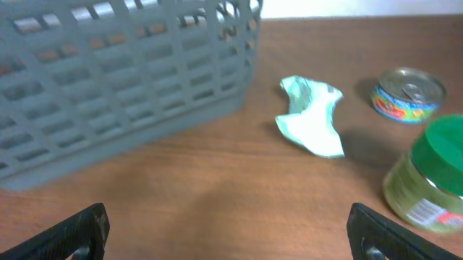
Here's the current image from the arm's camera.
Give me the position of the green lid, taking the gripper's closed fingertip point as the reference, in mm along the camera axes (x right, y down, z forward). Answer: (153, -22, 75)
